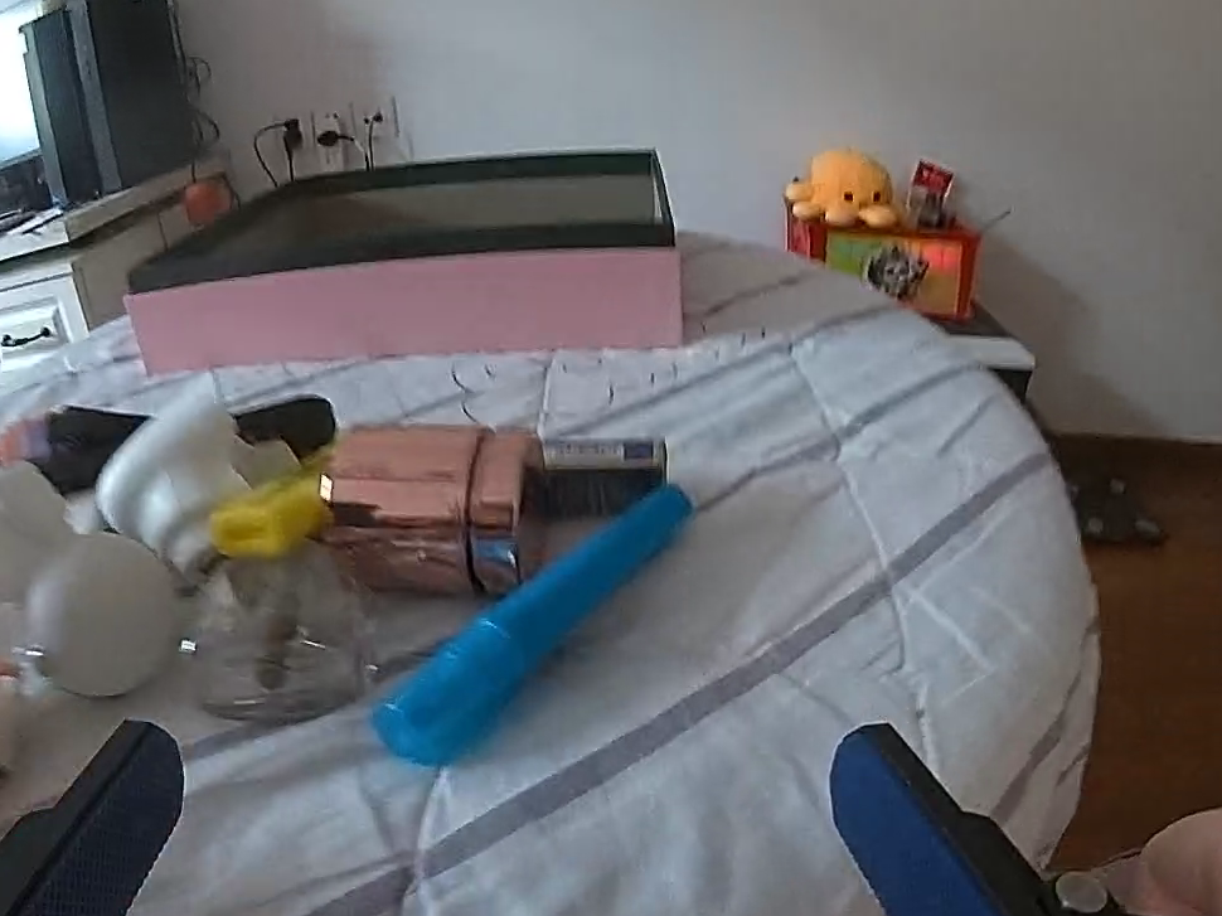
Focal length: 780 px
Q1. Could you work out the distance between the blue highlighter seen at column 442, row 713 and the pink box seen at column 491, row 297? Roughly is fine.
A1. approx. 0.23 metres

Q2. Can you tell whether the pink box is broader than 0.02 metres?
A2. yes

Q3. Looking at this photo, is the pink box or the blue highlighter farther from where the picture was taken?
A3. the pink box

